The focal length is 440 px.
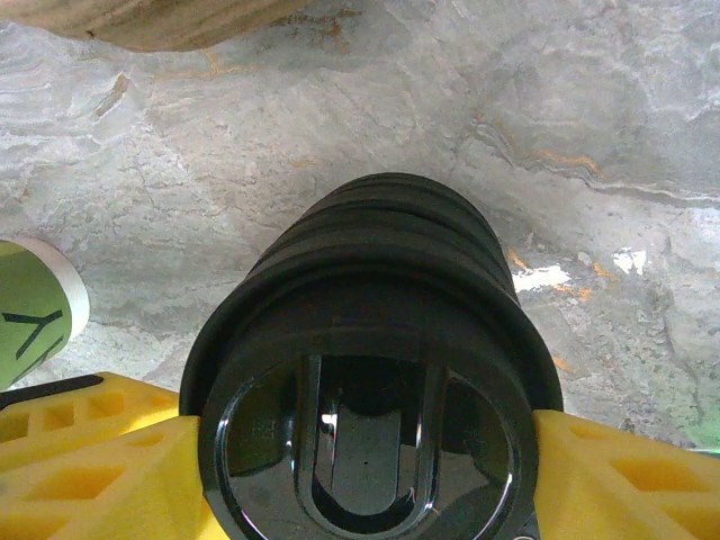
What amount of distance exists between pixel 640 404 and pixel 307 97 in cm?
17.9

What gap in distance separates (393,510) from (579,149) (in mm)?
128

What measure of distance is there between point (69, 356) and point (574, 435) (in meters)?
0.274

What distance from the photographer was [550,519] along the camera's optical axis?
3.18 inches

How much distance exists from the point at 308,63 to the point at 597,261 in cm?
13.0

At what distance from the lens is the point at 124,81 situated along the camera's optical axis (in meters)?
0.185

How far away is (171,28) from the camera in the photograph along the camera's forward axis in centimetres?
10.5

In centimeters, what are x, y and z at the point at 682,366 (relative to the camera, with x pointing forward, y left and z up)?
(16.6, -12.2, -3.7)

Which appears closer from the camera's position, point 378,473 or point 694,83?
point 378,473

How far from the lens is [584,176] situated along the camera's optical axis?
15.2cm

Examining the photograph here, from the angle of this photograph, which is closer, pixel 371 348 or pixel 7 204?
pixel 371 348

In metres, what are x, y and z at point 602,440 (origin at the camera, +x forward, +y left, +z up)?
(0.076, -0.042, -0.030)

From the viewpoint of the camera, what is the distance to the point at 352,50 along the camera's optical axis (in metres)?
0.158

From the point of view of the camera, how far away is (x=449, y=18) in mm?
146

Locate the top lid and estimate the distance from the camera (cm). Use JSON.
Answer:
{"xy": [366, 473], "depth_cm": 9.0}

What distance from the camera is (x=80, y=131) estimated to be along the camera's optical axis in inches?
7.86

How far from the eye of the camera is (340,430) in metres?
0.087

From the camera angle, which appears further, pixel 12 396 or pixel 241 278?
pixel 241 278
